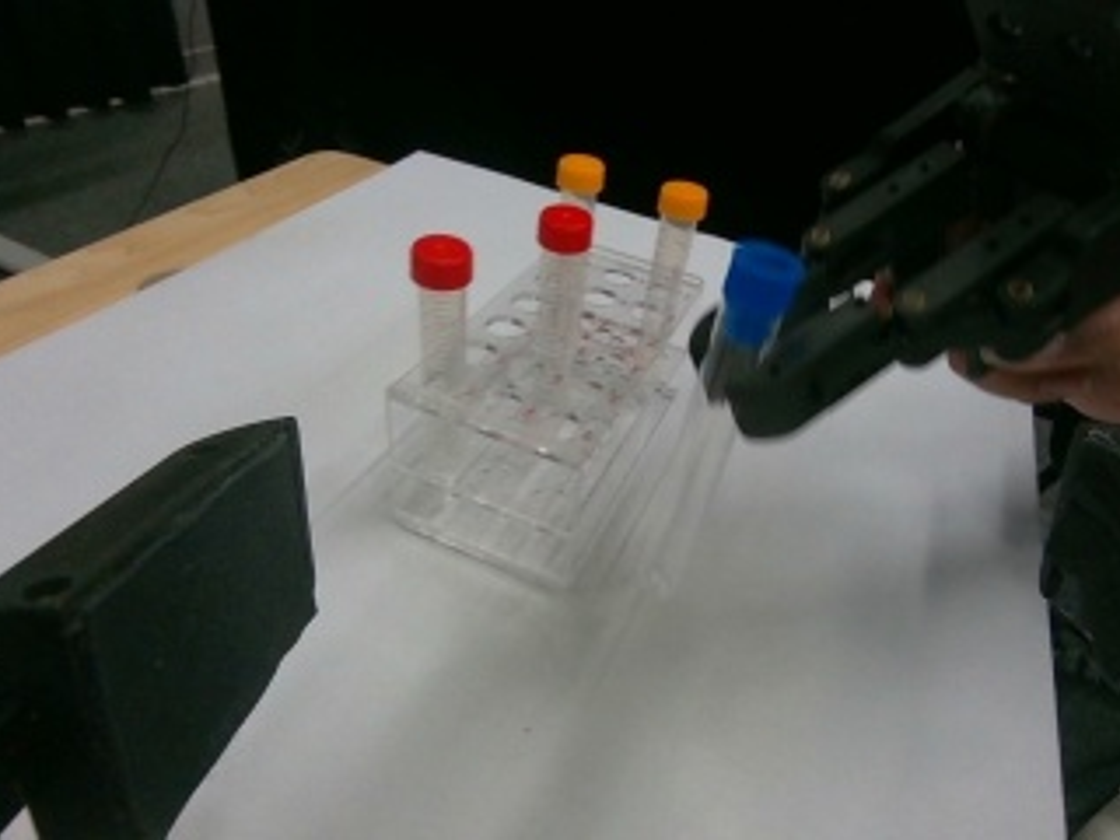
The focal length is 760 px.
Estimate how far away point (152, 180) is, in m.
1.905
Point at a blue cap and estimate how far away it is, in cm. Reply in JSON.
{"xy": [768, 271], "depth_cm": 16.7}
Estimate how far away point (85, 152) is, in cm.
197.2
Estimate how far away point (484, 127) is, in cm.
119.7
